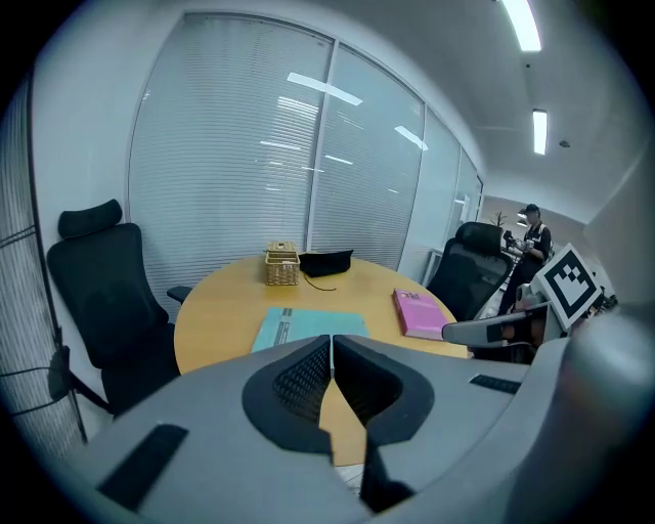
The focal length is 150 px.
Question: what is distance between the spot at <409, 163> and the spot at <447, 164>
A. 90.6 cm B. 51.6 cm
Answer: A

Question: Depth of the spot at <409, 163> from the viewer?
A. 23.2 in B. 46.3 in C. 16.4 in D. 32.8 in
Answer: B

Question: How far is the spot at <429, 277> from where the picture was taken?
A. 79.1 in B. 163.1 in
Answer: A

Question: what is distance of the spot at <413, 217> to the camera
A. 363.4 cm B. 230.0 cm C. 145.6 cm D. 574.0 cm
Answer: C

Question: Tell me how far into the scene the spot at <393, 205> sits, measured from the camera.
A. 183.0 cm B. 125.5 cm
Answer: B

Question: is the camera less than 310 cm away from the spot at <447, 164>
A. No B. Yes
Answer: B

